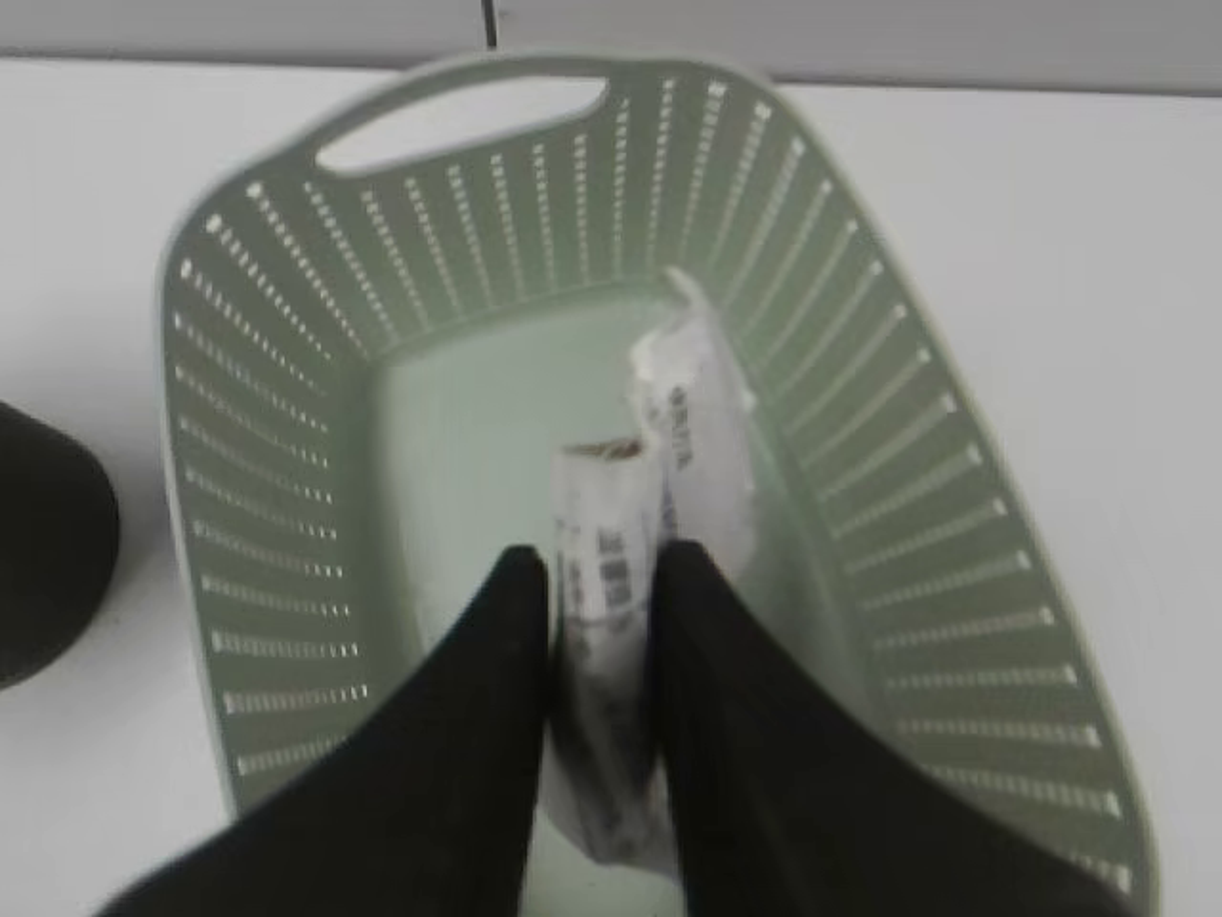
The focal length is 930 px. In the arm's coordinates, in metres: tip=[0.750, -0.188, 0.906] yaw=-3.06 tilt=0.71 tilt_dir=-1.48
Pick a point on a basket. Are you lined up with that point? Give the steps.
Basket: pixel (388, 335)
Going straight down, the gripper lands at: (606, 620)
Error right in the picture ≈ -0.058 m
Error up in the picture ≈ 0.086 m
Picture right, in the arm's axes = (cos(yaw), sin(yaw)) = (cos(-3.06), sin(-3.06)) = (-0.997, -0.082)
Picture up, in the arm's axes = (-sin(yaw), cos(yaw)) = (0.082, -0.997)
Move = error right × picture right + error up × picture up = -0.058 × (-0.997, -0.082) + 0.086 × (0.082, -0.997) = (0.065, -0.081) m
Goal = tip + move = (0.750, -0.188) + (0.065, -0.081) = (0.815, -0.269) m
Length of the move = √(0.065² + (-0.081)²) = 0.104 m
Lined up (within 0.02 m)? 0.104 ≥ 0.02, so no
